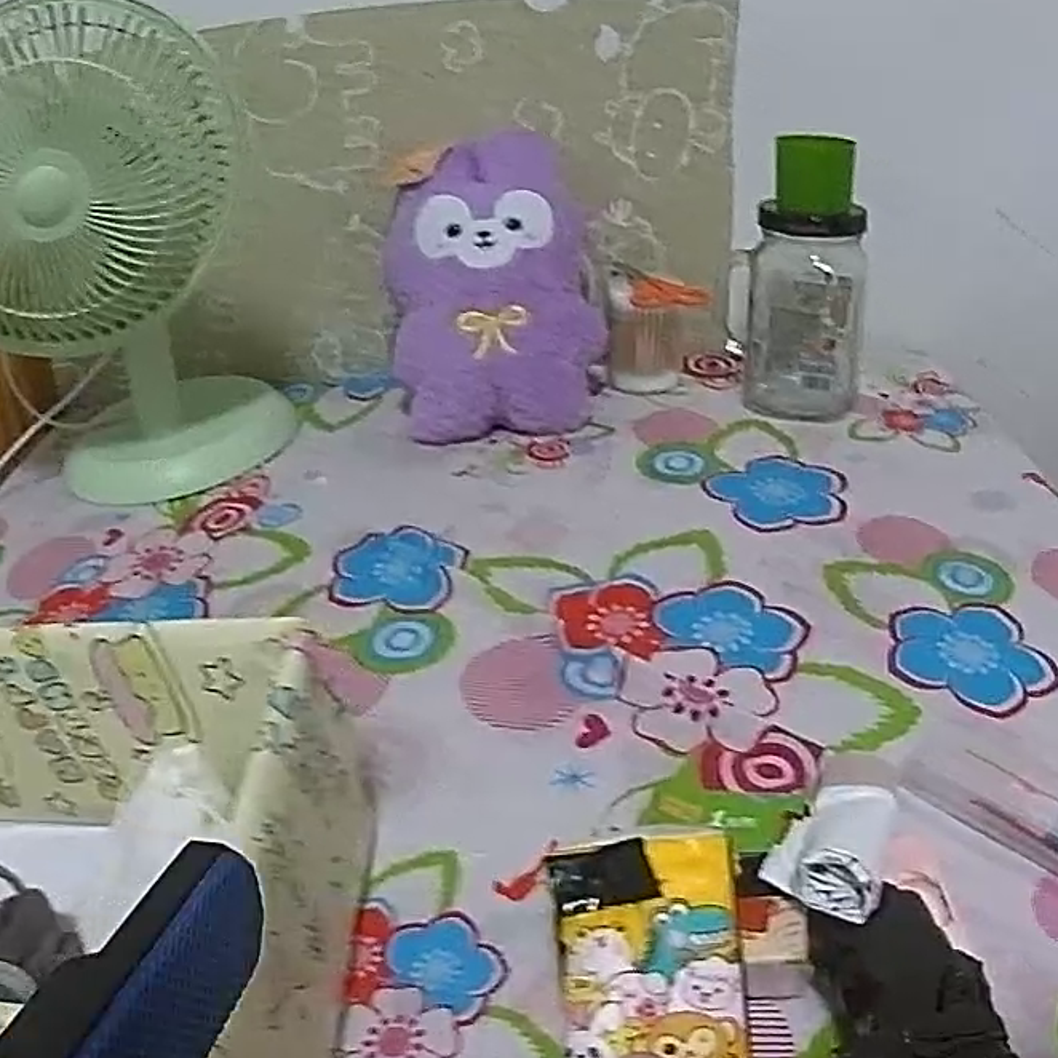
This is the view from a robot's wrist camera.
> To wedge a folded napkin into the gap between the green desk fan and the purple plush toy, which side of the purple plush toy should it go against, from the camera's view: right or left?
left
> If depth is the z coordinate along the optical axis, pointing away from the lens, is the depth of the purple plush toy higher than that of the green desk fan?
yes
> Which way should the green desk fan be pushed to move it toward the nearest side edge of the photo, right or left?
left
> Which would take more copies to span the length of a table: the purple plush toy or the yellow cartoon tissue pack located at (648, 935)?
the yellow cartoon tissue pack
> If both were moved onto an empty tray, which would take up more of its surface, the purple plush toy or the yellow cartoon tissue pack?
the purple plush toy
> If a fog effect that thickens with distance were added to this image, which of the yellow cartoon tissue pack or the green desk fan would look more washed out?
the green desk fan
